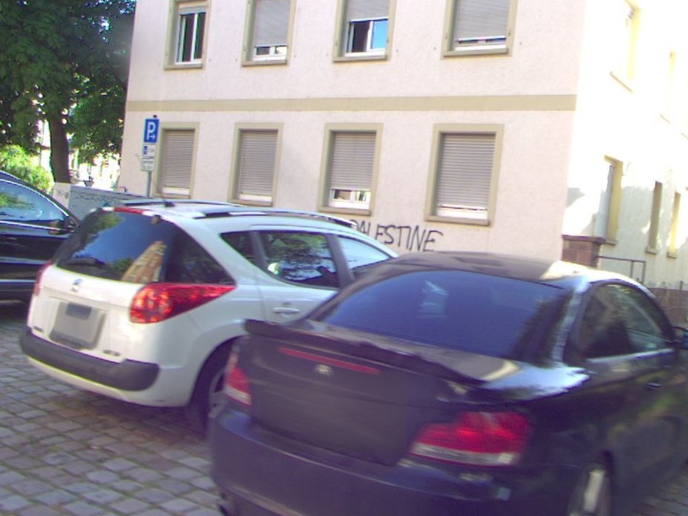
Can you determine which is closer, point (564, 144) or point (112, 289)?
point (112, 289)

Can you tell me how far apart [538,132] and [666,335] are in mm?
8582

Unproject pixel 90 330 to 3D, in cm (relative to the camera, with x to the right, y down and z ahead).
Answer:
(-153, 43, 481)

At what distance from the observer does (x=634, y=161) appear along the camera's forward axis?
48.0 ft

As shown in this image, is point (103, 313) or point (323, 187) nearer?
point (103, 313)

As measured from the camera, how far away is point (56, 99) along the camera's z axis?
1985 cm

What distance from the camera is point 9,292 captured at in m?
8.62

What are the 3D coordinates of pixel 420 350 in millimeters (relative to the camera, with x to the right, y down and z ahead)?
(327, 375, 3055)

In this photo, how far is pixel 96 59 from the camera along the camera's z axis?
20881 millimetres

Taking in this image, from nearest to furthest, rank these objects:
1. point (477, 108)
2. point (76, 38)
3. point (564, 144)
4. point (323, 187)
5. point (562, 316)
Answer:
point (562, 316), point (564, 144), point (477, 108), point (323, 187), point (76, 38)

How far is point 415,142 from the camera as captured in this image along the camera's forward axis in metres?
14.1

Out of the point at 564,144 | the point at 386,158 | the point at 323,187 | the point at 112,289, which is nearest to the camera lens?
the point at 112,289

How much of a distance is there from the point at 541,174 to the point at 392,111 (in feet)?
11.5

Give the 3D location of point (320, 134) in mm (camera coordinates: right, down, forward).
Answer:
(-449, -2496, 15681)

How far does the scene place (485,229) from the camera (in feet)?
42.8

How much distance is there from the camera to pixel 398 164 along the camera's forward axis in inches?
567

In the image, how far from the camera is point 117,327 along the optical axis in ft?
15.8

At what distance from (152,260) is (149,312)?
39cm

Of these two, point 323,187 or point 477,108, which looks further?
point 323,187

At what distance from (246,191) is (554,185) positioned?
25.0 feet

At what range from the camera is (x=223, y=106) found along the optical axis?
17.6 meters

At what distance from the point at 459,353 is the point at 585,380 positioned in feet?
1.91

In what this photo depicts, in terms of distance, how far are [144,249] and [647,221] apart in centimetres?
1348
